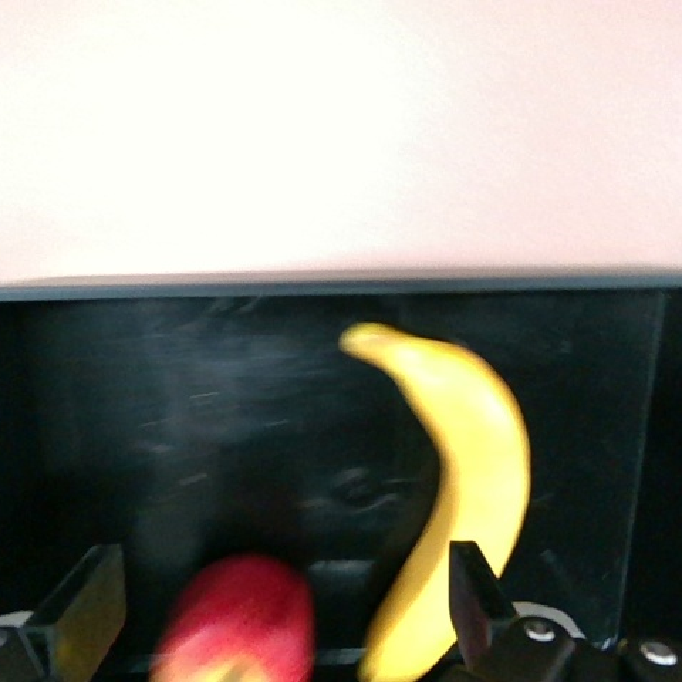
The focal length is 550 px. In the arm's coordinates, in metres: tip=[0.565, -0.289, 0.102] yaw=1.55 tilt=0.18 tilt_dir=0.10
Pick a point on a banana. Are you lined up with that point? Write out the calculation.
Banana: pixel (469, 412)
Going straight down, the gripper lands at: (297, 414)
Gap right in the picture ≈ 0.078 m
Gap up in the picture ≈ 0.009 m
Picture right, in the arm's axes = (cos(yaw), sin(yaw)) = (cos(1.55), sin(1.55)) = (0.021, 1.000)
Picture up, in the arm's axes = (-sin(yaw), cos(yaw)) = (-1.000, 0.021)
Move = gap right × picture right + gap up × picture up = 0.078 × (0.021, 1.000) + 0.009 × (-1.000, 0.021) = (-0.007, 0.078) m
New position = tip + move = (0.565, -0.289) + (-0.007, 0.078) = (0.558, -0.211) m
Length of the move = √((-0.007)² + 0.078²) = 0.078 m
Lined up (within 0.02 m)? 0.078 ≥ 0.02, so no
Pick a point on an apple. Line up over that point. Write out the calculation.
Apple: pixel (242, 621)
Going straight down, the gripper lands at: (297, 414)
Gap right in the picture ≈ -0.026 m
Gap up in the picture ≈ -0.081 m
Picture right, in the arm's axes = (cos(yaw), sin(yaw)) = (cos(1.55), sin(1.55)) = (0.021, 1.000)
Picture up, in the arm's axes = (-sin(yaw), cos(yaw)) = (-1.000, 0.021)
Move = gap right × picture right + gap up × picture up = -0.026 × (0.021, 1.000) + (-0.081) × (-1.000, 0.021) = (0.080, -0.028) m
New position = tip + move = (0.565, -0.289) + (0.080, -0.028) = (0.645, -0.317) m
Length of the move = √(0.080² + (-0.028)²) = 0.085 m
Already lined up (within 0.02 m)? 0.085 ≥ 0.02, so no
